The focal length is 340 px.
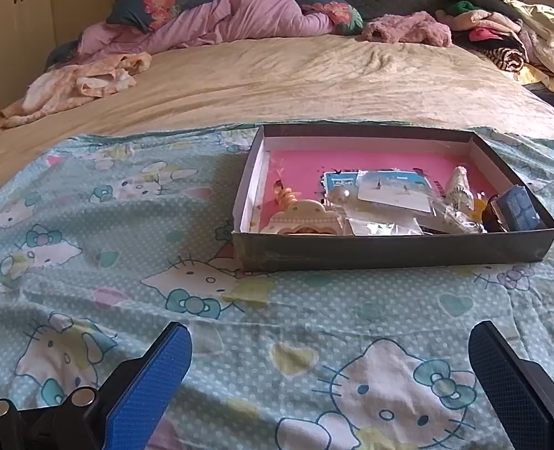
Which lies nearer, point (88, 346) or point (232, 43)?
point (88, 346)

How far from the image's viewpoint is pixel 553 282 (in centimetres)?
23.7

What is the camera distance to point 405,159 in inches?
16.51

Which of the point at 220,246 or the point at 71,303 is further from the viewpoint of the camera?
the point at 220,246

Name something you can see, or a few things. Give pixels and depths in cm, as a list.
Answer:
- shallow grey cardboard box (395, 253): 26.1 cm
- light blue sheet (79, 257): 31.1 cm
- small white bottle (459, 188): 29.2 cm

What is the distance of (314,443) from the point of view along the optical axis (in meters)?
0.169

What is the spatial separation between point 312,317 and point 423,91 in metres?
0.674

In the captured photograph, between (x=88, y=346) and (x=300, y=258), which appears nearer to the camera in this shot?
(x=88, y=346)

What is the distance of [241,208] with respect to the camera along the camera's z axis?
30.5cm

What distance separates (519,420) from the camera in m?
0.061

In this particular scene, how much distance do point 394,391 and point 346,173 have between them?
0.876 feet

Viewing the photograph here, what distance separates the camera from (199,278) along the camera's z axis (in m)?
0.281

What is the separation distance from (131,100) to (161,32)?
76.1 cm

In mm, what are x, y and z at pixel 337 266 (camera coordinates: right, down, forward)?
(48, 33, 273)

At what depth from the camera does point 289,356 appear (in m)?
0.219

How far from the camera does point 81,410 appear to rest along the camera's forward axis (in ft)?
0.210

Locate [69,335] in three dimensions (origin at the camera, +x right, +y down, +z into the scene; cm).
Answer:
(-16.3, 8.1, 21.9)

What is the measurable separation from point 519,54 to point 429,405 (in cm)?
179.1
